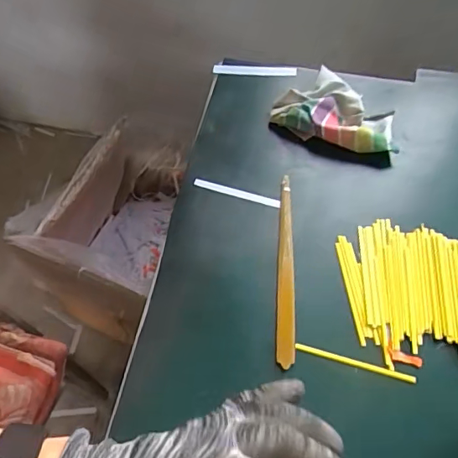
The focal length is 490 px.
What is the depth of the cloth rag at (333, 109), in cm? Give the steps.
Opposite edges: (285, 92), (396, 151)
Actual size ≈ 15.5 cm
Size in the image = √((396 - 285)² + (151 - 92)²) = 126 px
Depth = focal length × actual size / size in the image = 490 × 15.5 / 126 = 60.3 cm
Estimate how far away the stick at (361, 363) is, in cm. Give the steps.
Opposite edges: (295, 346), (416, 381)
Actual size ≈ 11.7 cm
Size in the image = √((416 - 295)² + (381 - 346)²) = 126 px
Depth = focal length × actual size / size in the image = 490 × 11.7 / 126 = 45.5 cm
